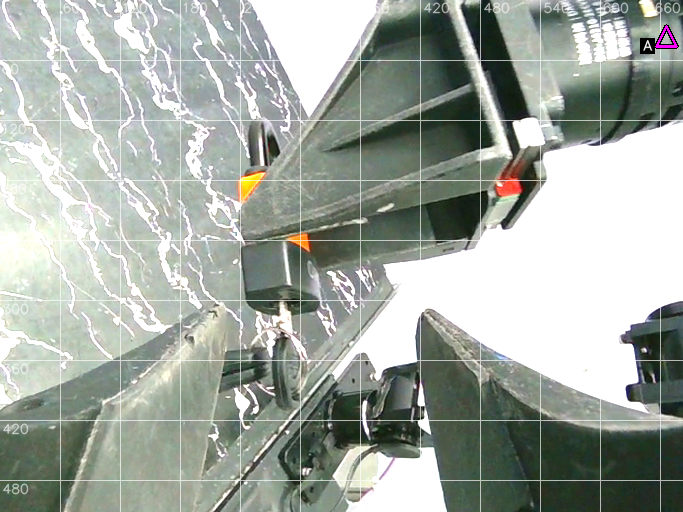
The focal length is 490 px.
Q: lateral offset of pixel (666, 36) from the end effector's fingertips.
0.112 m to the right

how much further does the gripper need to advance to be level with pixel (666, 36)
0.071 m

